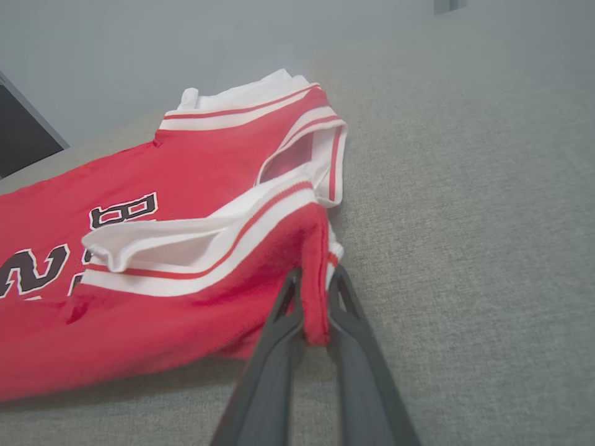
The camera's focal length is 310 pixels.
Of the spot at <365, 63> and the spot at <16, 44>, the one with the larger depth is the spot at <16, 44>.
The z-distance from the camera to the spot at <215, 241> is 141 mm.
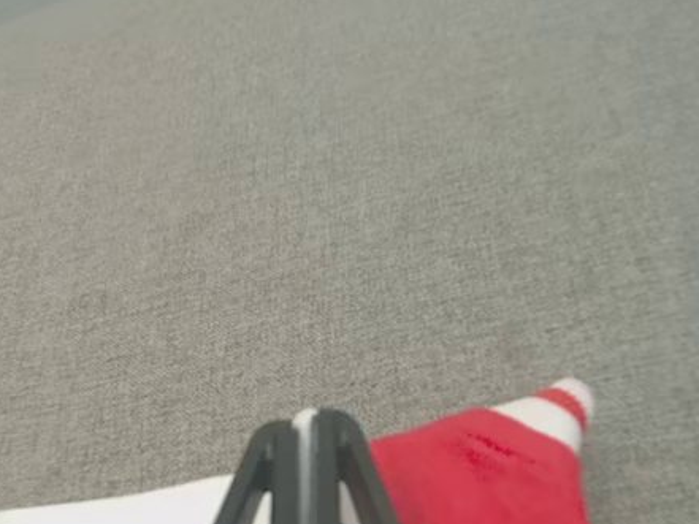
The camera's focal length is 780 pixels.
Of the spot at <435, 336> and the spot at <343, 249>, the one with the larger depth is the spot at <343, 249>.
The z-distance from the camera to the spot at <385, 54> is 229 mm.
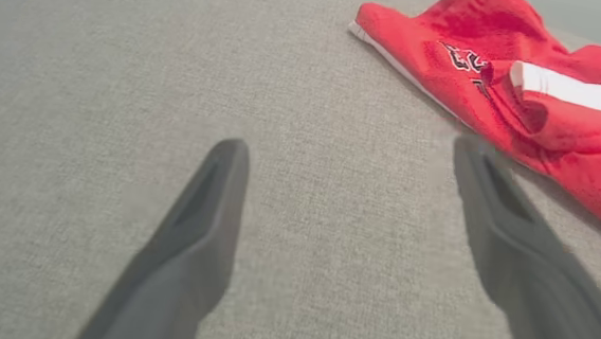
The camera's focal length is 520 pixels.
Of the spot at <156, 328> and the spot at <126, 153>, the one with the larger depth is the spot at <126, 153>.
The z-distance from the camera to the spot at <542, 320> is 67 mm.
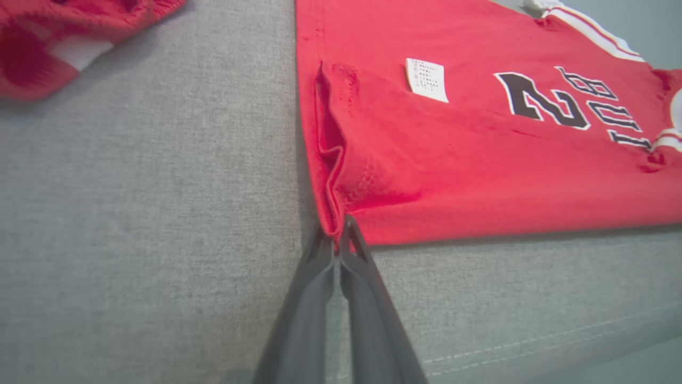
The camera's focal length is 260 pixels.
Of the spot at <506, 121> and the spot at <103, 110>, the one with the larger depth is the spot at <506, 121>.
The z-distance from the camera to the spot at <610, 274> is 154 mm.
